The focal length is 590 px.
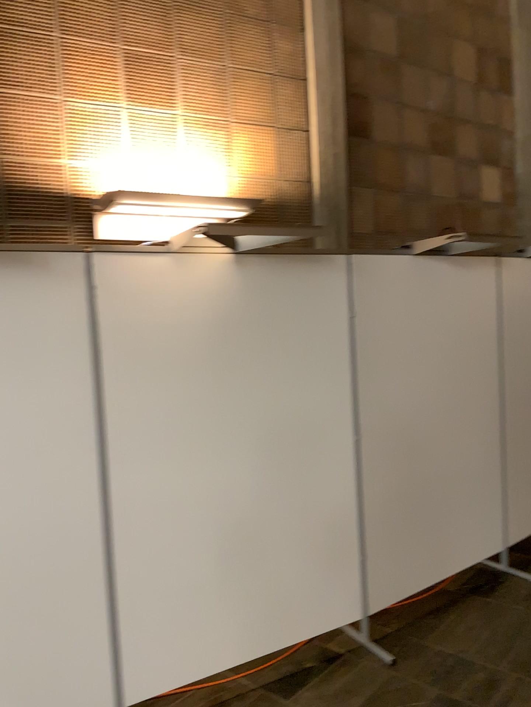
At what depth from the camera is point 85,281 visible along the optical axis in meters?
2.22

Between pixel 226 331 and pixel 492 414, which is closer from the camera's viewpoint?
pixel 226 331

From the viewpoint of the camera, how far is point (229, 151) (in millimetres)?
2799

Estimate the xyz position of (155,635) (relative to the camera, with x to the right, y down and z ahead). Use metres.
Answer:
(-0.45, 1.18, 2.40)

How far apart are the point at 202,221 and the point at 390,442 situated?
1471 mm

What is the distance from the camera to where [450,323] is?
3342 mm

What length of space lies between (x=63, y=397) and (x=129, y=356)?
0.30m

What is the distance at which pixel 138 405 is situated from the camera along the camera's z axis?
2.34 meters

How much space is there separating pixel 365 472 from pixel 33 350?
168 centimetres

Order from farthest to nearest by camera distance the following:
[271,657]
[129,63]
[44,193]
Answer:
1. [271,657]
2. [129,63]
3. [44,193]

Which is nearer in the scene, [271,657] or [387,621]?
[271,657]

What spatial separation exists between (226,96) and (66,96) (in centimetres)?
76

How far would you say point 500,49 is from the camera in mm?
4094

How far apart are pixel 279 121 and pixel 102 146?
3.04 feet

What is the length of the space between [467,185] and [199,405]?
2.51 meters

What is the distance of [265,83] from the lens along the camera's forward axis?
289cm

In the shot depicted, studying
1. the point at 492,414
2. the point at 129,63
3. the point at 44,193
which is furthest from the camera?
the point at 492,414

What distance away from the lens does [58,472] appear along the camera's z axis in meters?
2.19

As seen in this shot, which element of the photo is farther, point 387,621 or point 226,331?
point 387,621

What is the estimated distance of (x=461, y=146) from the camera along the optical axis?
151 inches

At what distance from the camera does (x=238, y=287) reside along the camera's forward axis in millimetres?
2555

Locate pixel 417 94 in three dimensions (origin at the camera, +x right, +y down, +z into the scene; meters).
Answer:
(0.92, -1.52, 3.54)

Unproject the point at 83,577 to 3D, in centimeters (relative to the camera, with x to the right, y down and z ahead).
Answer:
(-69, 88, 224)
